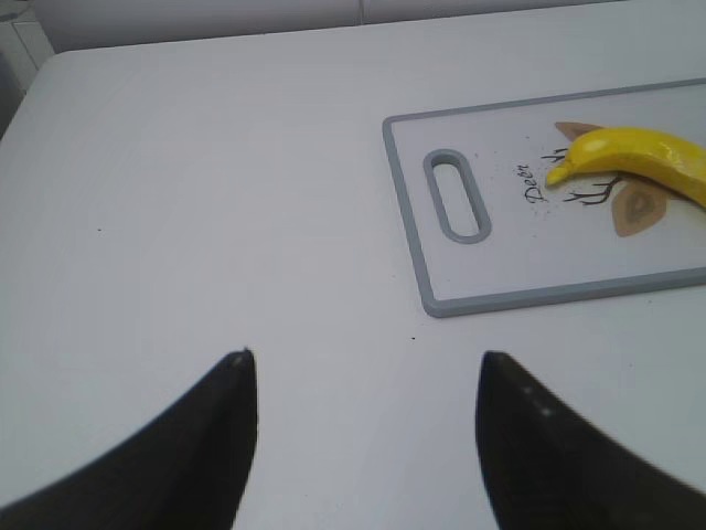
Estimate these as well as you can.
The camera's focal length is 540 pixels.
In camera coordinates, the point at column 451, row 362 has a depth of 0.371 metres.
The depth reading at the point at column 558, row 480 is 0.091 metres.
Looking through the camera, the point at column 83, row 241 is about 0.466 metres away.
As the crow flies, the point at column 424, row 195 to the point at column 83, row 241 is 0.294 metres.
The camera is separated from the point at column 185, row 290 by 0.424 metres.
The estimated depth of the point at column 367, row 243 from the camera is 0.443 metres.
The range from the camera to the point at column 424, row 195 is 0.465 metres.
